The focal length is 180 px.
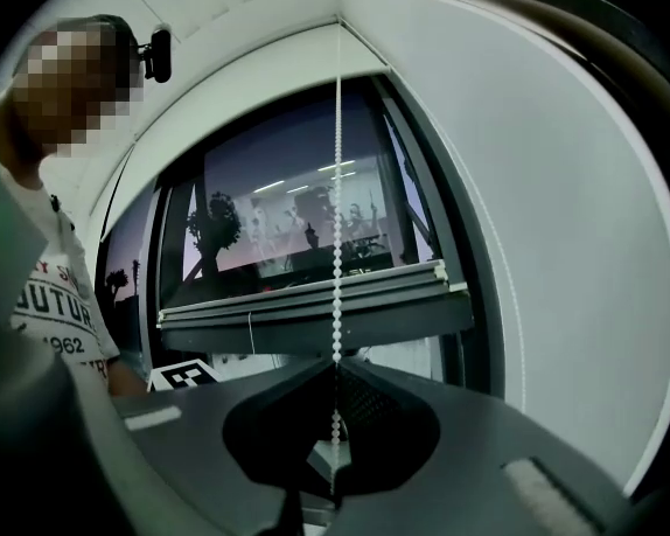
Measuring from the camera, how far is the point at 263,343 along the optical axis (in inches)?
13.28

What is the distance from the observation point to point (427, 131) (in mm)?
287

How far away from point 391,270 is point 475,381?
280 millimetres

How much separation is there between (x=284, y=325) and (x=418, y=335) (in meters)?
0.253

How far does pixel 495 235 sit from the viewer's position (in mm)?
207

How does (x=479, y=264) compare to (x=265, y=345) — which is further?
(x=265, y=345)

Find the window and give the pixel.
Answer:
[290,214]

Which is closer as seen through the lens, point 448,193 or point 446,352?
point 448,193

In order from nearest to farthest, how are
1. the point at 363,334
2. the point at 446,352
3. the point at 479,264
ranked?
the point at 479,264 < the point at 363,334 < the point at 446,352

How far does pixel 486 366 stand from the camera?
21.5 cm

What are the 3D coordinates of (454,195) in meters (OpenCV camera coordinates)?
(0.205, -0.127, 0.257)

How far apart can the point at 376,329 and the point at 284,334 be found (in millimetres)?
180

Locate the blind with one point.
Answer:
(294, 64)

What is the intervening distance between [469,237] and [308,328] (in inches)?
12.81

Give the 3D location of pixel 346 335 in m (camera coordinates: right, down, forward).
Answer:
(0.020, 0.123, 0.306)

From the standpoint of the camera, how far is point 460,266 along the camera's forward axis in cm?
26.4

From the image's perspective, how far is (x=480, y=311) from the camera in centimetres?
23.4

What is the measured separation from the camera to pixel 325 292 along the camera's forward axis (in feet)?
1.063

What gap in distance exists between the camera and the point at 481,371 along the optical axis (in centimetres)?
22.8
